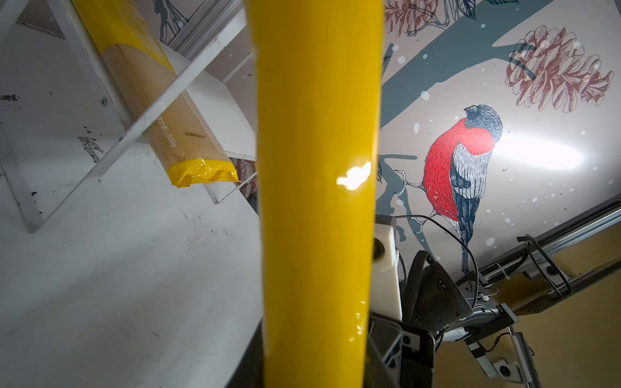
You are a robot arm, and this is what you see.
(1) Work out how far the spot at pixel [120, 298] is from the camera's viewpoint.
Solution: Roughly 25.9 centimeters.
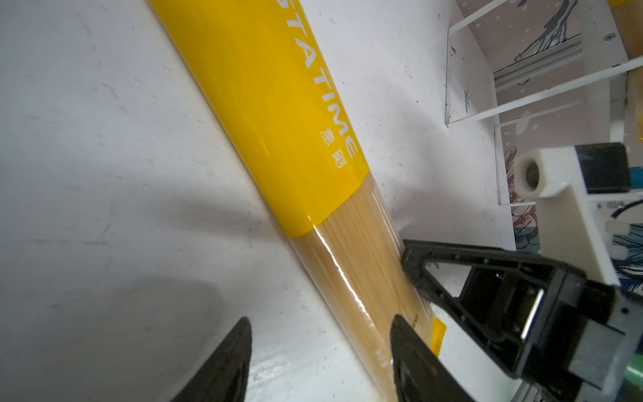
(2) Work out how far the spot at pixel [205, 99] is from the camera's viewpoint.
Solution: Roughly 11.0 centimeters.
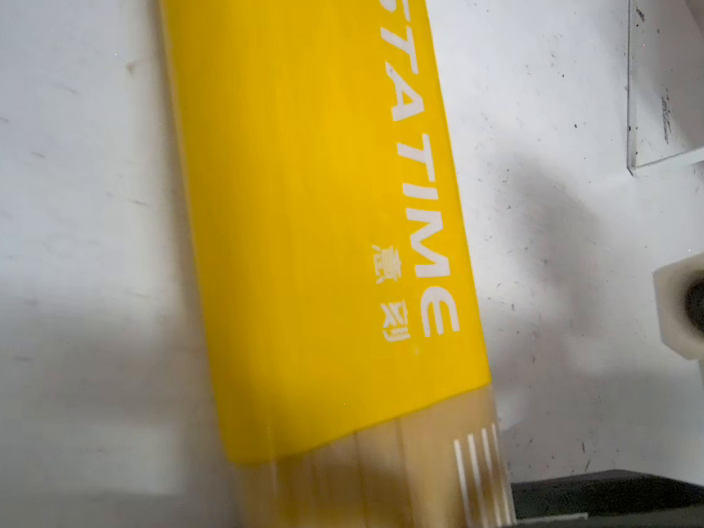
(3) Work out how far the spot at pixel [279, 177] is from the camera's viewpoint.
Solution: Roughly 9.3 centimeters.
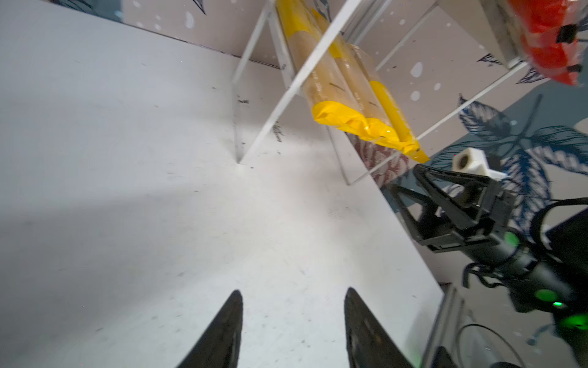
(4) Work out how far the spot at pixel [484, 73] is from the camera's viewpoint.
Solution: Roughly 46.3 centimeters.
